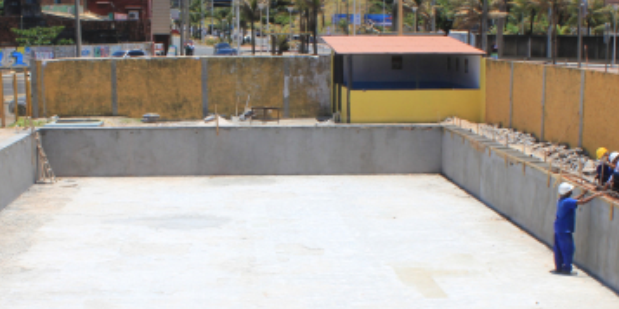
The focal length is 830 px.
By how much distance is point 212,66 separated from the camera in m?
32.0

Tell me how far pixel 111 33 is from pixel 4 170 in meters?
58.7

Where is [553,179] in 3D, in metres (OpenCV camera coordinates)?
(5.09, 0.52, 17.43)

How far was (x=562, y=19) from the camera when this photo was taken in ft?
215

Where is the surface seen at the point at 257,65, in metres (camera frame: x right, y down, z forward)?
(-2.05, -3.51, 32.34)

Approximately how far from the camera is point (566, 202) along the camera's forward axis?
1490 cm

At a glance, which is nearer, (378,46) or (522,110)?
(522,110)

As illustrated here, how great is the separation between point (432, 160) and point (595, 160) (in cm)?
822

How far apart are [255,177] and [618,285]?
13.8 m

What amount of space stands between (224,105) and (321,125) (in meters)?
6.74

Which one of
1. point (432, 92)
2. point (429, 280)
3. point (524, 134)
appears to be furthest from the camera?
point (432, 92)

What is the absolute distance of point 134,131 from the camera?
2569 centimetres

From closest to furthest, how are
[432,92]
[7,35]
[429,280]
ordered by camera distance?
[429,280], [432,92], [7,35]

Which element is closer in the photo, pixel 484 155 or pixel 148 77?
pixel 484 155

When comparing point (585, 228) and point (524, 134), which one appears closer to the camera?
point (585, 228)

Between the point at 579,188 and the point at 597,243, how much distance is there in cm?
119

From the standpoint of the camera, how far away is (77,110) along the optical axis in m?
31.1

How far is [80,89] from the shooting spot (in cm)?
3100

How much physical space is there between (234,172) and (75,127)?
5229 millimetres

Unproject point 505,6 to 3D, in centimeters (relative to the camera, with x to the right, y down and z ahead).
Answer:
(1676, -1271, 7135)

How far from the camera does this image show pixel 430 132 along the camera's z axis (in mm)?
26770

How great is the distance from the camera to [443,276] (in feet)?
50.9

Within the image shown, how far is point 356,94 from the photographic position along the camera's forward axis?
1117 inches
